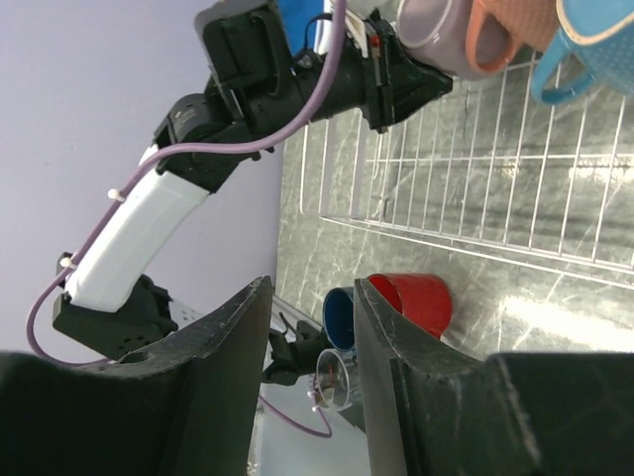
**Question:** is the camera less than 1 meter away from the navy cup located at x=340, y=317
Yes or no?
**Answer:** yes

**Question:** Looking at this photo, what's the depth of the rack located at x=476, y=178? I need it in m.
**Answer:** 0.450 meters

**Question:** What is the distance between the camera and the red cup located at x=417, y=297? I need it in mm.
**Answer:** 449 millimeters

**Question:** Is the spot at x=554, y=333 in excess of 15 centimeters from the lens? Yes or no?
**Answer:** yes

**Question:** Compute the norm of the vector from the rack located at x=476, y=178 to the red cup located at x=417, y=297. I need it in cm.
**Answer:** 15.4 centimeters

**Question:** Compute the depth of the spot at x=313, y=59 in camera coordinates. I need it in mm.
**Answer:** 342 millimeters

